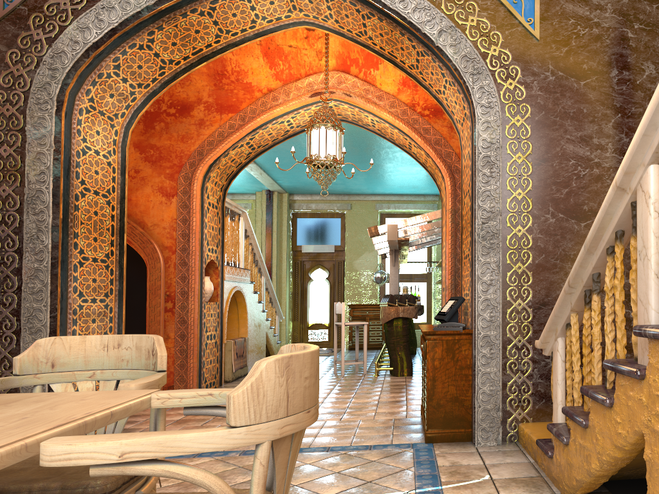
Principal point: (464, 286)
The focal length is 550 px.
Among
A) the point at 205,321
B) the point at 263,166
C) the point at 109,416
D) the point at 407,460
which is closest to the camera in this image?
the point at 109,416

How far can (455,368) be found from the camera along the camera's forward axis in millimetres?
5106

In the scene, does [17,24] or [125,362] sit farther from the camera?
[17,24]

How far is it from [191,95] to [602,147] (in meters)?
6.08

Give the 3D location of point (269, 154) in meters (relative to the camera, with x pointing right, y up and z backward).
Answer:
(-4.07, 2.75, -11.47)

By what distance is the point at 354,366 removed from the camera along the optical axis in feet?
36.8

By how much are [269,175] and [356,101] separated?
6060 millimetres

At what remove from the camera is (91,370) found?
2.59 m

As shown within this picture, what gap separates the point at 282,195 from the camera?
603 inches

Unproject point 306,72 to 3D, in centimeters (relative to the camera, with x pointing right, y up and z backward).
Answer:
(-231, 310, -794)

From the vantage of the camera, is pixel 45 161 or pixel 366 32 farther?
pixel 366 32

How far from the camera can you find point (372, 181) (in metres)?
14.1

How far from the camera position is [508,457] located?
15.0ft

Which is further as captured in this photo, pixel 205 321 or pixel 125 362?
pixel 205 321

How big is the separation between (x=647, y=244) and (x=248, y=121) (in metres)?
7.12

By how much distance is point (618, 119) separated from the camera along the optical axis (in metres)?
5.25

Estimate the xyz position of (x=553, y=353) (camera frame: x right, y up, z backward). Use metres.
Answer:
(0.69, -0.50, -4.10)

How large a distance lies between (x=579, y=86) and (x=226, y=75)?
5360 mm

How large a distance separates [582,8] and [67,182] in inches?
194

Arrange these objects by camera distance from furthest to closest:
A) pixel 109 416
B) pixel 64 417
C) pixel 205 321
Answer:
pixel 205 321, pixel 109 416, pixel 64 417

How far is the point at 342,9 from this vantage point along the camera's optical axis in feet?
17.9

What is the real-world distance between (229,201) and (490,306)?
20.5 feet

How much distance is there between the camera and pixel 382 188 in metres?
15.0
